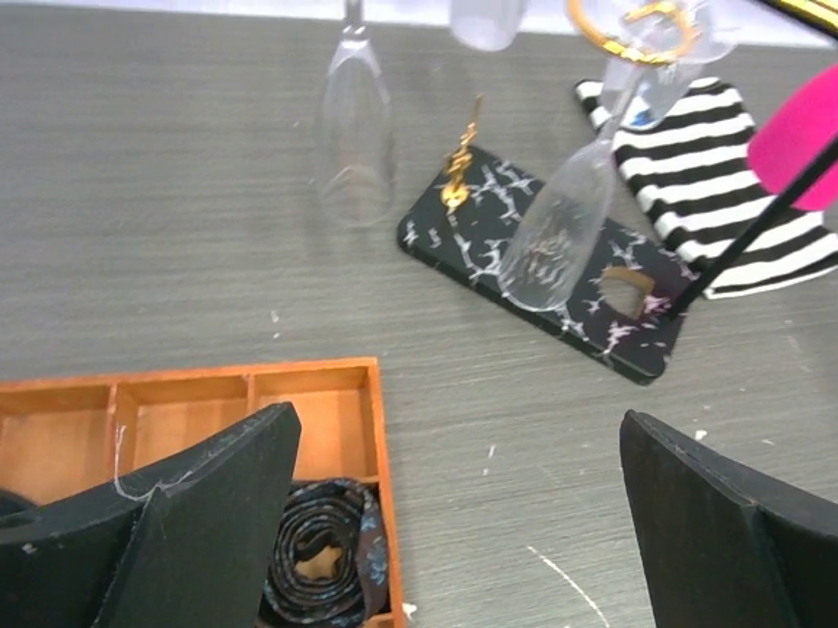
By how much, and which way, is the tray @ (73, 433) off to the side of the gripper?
Left by 27.0 centimetres
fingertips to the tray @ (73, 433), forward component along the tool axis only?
12.2 centimetres
